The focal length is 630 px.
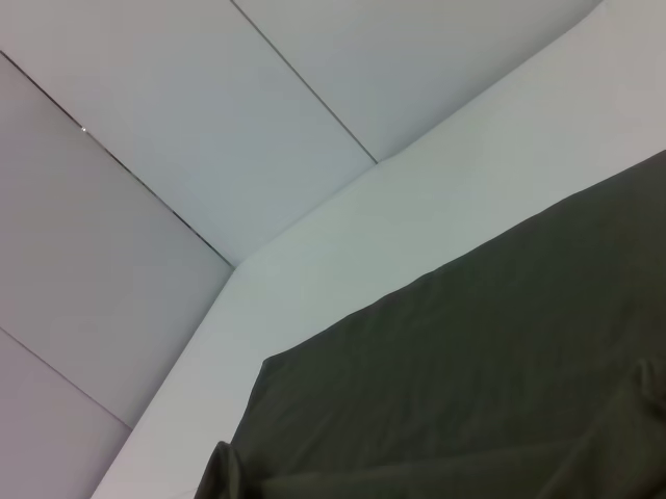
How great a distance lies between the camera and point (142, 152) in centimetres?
118.8

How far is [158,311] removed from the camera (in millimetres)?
1154

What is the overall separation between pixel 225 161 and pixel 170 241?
0.662 ft

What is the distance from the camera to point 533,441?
34.2 centimetres

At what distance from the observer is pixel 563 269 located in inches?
17.84

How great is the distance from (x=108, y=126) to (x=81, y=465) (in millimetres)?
593

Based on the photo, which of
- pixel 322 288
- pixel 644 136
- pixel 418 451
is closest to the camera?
pixel 418 451

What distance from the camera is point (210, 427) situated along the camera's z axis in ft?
2.509

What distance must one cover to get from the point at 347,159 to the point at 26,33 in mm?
588

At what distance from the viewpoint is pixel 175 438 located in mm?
837

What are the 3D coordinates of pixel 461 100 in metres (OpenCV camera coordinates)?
(0.189, -0.234, 0.980)

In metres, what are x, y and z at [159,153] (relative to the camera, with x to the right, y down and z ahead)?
(-0.335, -0.183, 1.181)

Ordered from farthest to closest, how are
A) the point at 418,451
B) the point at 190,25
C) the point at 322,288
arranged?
the point at 190,25, the point at 322,288, the point at 418,451

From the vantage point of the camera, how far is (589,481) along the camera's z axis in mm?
273

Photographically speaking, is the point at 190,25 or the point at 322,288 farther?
the point at 190,25

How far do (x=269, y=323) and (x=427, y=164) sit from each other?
0.314m

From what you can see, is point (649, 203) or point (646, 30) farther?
point (646, 30)

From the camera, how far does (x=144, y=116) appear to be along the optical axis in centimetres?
113.9

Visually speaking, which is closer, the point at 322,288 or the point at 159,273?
the point at 322,288

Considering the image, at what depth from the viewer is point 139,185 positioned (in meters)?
1.230

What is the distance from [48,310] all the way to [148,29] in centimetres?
47.9

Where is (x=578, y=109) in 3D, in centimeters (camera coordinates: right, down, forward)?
(24.3, -14.4, 64.8)

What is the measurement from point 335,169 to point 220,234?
0.991 ft
